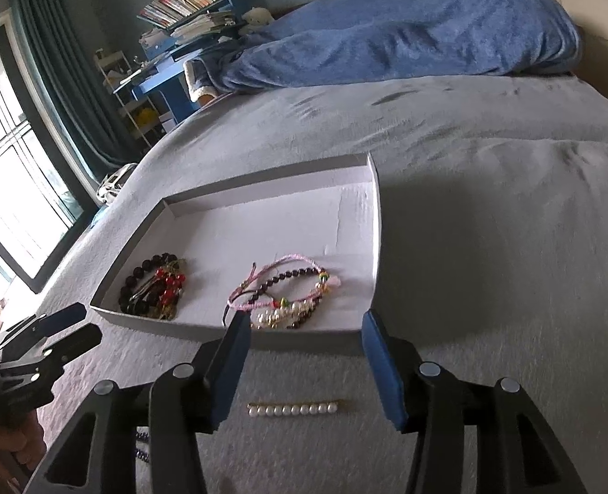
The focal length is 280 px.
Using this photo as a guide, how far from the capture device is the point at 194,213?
1.199 feet

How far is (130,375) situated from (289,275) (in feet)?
0.580

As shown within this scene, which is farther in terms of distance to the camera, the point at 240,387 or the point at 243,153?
the point at 243,153

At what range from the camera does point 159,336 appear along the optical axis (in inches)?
8.88

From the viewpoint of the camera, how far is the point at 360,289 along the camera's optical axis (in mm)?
200

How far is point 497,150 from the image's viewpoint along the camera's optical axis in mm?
275

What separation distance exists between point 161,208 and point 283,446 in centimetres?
34.0

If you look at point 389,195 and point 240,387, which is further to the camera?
point 389,195

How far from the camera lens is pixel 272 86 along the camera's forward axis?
33.25 inches

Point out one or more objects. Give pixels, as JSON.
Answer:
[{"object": "bracelets", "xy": [282, 299]}, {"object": "shallow grey cardboard tray", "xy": [373, 242]}]

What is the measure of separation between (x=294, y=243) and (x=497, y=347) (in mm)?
189

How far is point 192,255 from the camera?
0.297 metres

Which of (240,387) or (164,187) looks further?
(164,187)

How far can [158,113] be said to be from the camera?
6.087 ft

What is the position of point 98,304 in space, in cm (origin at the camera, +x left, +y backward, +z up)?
(23.1, -24.7, -6.3)

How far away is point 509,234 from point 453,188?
0.273 ft

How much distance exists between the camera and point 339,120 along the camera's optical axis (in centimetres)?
45.9

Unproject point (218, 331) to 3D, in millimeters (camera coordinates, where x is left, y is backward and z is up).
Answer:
(56, -174, -56)
